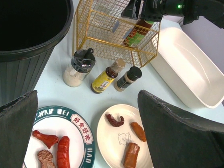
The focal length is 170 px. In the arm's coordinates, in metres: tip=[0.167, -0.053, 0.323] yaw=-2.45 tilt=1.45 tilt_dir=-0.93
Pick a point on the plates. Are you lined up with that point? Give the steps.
Plates: pixel (88, 139)
Where the gripper would land if lowered straight down: (39, 148)
Offset right in the picture: about 0.119 m
Offset up in the picture: about 0.028 m
Picture right, in the arm's axes = (cos(yaw), sin(yaw)) = (cos(-2.45), sin(-2.45)) = (-0.770, -0.638)
Picture up, in the arm's axes = (-sin(yaw), cos(yaw)) = (0.638, -0.770)
Move = offset right * picture right + offset up * picture up = 0.119 * (-0.770, -0.638) + 0.028 * (0.638, -0.770) = (-0.074, -0.097) m
Goal = tip + move = (0.167, -0.053) + (-0.074, -0.097) = (0.093, -0.150) m
Length of the move = sqrt((-0.074)^2 + (-0.097)^2) = 0.122 m
Lined up (within 0.02 m)? 0.122 >= 0.02, so no
